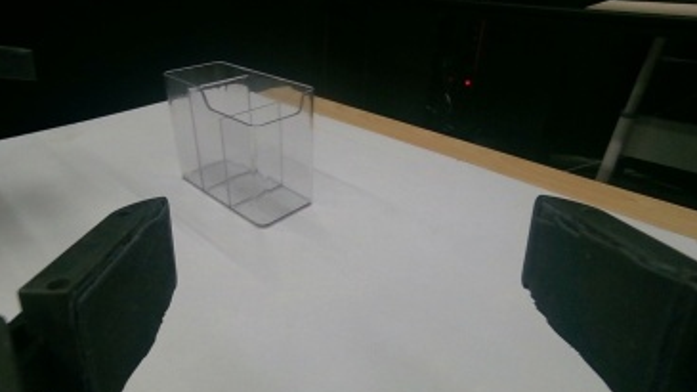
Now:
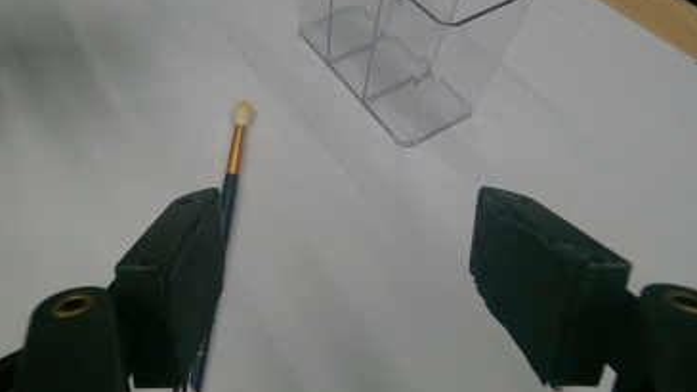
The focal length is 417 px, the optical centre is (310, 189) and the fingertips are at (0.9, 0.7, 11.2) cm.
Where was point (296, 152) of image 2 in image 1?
[179, 244]
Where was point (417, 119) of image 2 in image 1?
[270, 211]
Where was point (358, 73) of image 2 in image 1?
[225, 192]
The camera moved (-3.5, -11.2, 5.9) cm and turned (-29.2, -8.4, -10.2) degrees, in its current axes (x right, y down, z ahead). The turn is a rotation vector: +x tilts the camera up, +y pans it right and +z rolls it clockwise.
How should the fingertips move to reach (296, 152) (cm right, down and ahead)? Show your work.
Same point in image 1: (179, 244)
Lens distortion: small
Without the rotation = (179, 244) rotated by (29.2, 8.4, 10.2) degrees = (249, 5)
Shift in y = 5 - 152 = -147 px
Pixels from centre = 5 - 189 = -184 px
Depth = (focal length * move down - pixels from centre * move ahead) / shift = (417 * (-11.2) - (-184) * 5.9) / (-147) = (-4670.4 - (-1085.6)) / (-147) = -3584.8 / (-147) = 24.4 cm
Right of the camera = (x - centre x) * depth / focal length = (296 - 310) * 24.4 / 417 = -0.8 cm
Down from the camera = (y - centre y) * depth / focal length = (152 - 189) * 24.4 / 417 = -2.2 cm
Offset = (right, down, depth) - fingertips = (-0.8, -2.2, 24.4) - (0.9, 0.7, 11.2) = (-1.7, -2.9, 13.2) cm
If I closed now, would that point be between the fingertips? no
